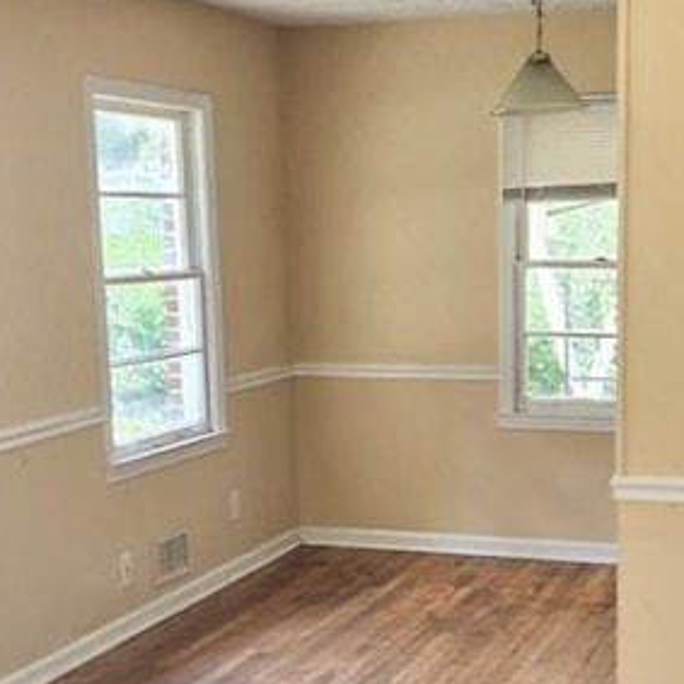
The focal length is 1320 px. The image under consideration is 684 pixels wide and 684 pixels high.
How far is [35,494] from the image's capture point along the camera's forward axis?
458 cm

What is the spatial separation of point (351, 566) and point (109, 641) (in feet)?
4.79

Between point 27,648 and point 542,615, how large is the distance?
1.97m

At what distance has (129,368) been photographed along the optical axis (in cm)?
527

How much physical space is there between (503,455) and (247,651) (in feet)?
5.81

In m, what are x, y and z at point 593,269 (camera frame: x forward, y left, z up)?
(5.90, -1.13, 0.33)

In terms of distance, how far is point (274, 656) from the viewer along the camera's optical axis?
482cm

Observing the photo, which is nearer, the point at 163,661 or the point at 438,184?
the point at 163,661

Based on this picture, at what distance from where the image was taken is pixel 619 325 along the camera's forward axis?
337 centimetres

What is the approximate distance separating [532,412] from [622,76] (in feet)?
9.57

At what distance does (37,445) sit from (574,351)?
253 cm

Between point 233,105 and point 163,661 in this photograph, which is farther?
point 233,105

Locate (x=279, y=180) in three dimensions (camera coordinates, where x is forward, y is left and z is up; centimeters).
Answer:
(636, 28, 75)

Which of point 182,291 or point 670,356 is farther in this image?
point 182,291

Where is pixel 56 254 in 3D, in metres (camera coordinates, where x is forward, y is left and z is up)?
(4.70, 0.96, 0.29)

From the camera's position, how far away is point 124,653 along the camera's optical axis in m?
4.89

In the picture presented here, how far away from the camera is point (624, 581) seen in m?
3.41

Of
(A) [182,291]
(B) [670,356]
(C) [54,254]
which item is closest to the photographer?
(B) [670,356]

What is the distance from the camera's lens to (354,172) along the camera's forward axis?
6.29 m

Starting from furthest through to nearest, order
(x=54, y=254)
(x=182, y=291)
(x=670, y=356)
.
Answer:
(x=182, y=291), (x=54, y=254), (x=670, y=356)

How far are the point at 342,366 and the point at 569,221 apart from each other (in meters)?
1.31

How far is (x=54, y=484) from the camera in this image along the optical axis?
468 cm

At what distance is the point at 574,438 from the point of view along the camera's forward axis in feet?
19.6
